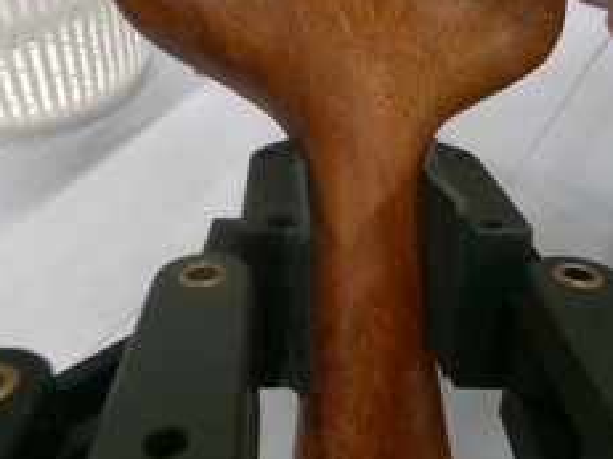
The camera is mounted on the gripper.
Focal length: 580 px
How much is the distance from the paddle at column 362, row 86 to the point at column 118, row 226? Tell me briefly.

Looks like 175 millimetres.

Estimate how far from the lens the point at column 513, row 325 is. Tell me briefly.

Roughly 84 millimetres.

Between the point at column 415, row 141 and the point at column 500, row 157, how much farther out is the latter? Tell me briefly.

It's 218 millimetres deeper.

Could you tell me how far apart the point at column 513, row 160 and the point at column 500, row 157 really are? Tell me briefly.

Around 8 millimetres.

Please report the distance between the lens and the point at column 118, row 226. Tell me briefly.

It's roughly 252 millimetres from the lens.

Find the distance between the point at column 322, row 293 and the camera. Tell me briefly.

99 millimetres or so.

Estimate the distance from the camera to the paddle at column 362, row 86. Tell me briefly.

Roughly 105 millimetres.

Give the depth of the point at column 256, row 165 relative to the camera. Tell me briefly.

Roughly 108 millimetres.

